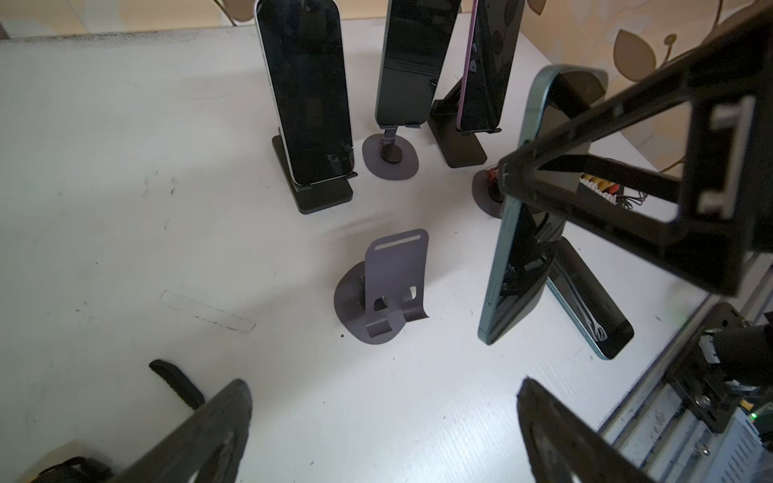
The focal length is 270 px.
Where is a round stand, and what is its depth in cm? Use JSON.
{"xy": [487, 203], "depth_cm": 39.4}
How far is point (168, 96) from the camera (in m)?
0.352
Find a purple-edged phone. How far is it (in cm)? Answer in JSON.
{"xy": [495, 24], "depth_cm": 32.0}
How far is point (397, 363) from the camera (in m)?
0.274
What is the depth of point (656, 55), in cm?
54.0
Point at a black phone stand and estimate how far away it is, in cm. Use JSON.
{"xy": [463, 151], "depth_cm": 42.1}
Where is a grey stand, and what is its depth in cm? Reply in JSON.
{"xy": [379, 290], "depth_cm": 22.2}
